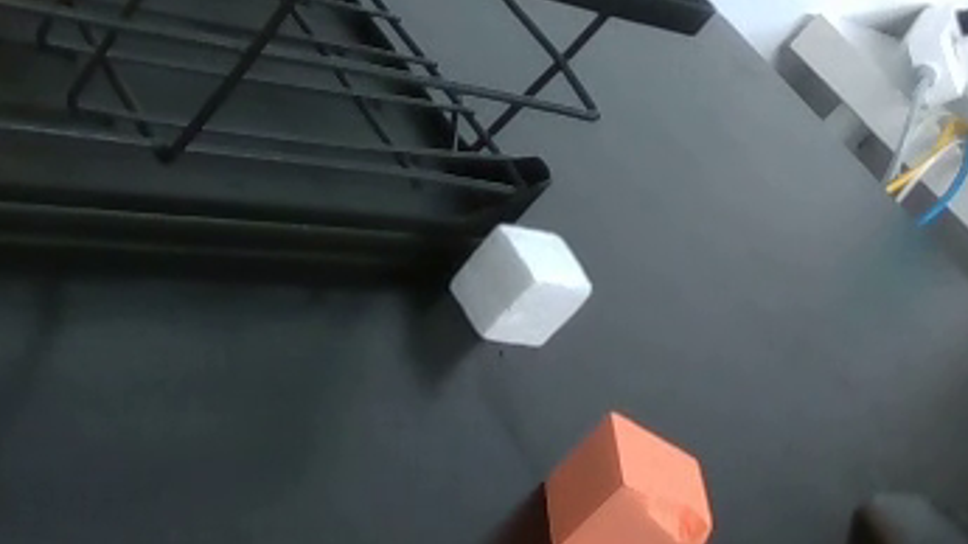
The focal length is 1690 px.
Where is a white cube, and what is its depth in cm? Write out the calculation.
Location: (523, 287)
Edge pixels: (480, 246), (559, 325)
Size in pixels = sqrt((559 - 480)^2 + (325 - 246)^2) = 112 px
Actual size: about 4.2 cm
Distance = focal length * actual size / size in pixels = 1690 * 4.2 / 112 = 63.4 cm
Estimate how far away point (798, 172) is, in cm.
99.1
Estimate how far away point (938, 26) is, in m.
1.419
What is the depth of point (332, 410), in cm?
52.4
